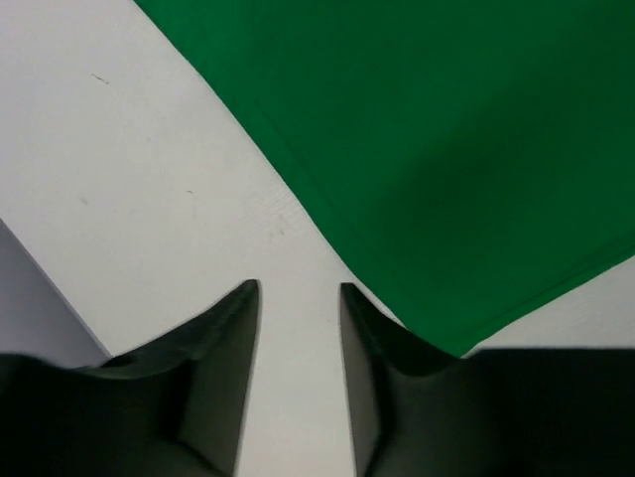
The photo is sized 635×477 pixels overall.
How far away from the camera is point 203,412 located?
0.243 ft

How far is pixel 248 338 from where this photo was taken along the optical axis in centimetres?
13.1

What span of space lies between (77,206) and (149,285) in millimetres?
97

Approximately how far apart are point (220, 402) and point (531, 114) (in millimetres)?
240

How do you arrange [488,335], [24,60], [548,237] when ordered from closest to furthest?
1. [548,237]
2. [488,335]
3. [24,60]

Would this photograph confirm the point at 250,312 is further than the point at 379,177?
No

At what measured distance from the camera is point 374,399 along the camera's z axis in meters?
0.074

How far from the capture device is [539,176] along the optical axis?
0.792 ft

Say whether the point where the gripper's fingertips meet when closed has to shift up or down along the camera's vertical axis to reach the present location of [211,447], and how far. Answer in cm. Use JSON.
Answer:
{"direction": "down", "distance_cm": 2.6}

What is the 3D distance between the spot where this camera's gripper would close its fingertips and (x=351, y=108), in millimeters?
158

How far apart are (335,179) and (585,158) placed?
0.510 ft

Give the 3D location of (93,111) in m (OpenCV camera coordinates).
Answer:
(-0.183, -0.110, 0.319)

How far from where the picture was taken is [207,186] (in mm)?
308

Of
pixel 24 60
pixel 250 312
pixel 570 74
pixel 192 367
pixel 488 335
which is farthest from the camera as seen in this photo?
pixel 24 60

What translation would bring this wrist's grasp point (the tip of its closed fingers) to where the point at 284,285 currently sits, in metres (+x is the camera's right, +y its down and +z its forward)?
(-0.018, 0.016, 0.165)

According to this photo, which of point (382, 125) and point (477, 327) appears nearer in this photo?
point (382, 125)

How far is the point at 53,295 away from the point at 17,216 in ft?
0.337

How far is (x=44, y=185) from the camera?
35.5cm

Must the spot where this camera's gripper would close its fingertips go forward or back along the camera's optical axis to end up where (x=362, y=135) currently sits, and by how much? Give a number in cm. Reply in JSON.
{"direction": "forward", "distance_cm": 11.3}

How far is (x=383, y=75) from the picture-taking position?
24.9 centimetres

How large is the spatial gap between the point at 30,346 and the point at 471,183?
43.9cm

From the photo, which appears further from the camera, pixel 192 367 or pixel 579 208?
pixel 579 208

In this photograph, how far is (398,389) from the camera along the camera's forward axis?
0.056m

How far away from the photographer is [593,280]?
0.820 ft

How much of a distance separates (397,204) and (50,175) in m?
0.311

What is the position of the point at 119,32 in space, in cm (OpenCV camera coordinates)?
(-14.9, -16.3, 29.3)

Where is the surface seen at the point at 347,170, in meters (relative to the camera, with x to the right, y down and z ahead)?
(0.024, -0.052, 0.272)
